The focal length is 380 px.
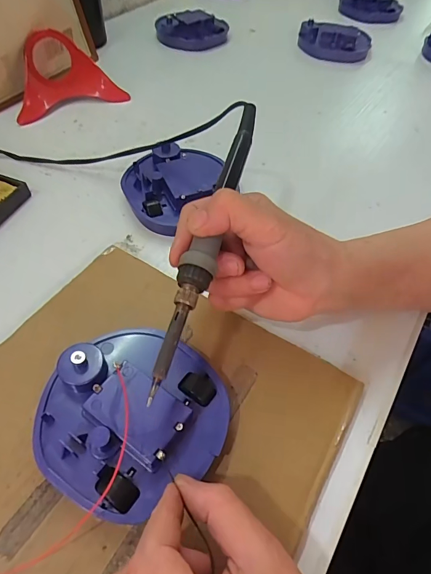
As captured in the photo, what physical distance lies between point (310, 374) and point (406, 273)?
0.097m

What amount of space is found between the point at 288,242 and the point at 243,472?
138mm

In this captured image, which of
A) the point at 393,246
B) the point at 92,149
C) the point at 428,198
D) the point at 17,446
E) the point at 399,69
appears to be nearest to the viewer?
the point at 17,446

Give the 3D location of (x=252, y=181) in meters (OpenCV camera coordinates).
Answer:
(0.040, -0.113, 0.407)

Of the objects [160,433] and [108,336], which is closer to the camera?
[160,433]

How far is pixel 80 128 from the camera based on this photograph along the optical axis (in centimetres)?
43.3

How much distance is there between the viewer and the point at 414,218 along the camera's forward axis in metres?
0.532

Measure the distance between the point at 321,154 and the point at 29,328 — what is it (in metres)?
0.377

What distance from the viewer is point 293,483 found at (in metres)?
0.222

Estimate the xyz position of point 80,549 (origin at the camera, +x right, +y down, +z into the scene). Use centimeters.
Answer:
(-7.1, 13.8, 19.7)

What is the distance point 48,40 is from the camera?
0.466m

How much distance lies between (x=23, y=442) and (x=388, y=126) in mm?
529

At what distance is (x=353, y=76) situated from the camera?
0.550 m

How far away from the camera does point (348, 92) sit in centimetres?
50.7

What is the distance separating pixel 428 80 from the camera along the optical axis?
0.556 meters

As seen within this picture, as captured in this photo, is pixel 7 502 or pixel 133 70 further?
pixel 133 70

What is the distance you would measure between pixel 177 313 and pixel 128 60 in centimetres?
54.9

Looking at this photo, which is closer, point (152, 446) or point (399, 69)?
point (152, 446)

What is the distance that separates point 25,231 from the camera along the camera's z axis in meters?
0.337

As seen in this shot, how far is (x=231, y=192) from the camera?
21.4 cm

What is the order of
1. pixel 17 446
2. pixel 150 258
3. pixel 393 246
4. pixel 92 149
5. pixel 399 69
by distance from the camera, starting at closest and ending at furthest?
pixel 17 446
pixel 393 246
pixel 150 258
pixel 92 149
pixel 399 69

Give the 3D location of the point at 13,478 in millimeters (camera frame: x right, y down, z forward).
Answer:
(-116, 110, 216)

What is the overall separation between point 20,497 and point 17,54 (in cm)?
46.7
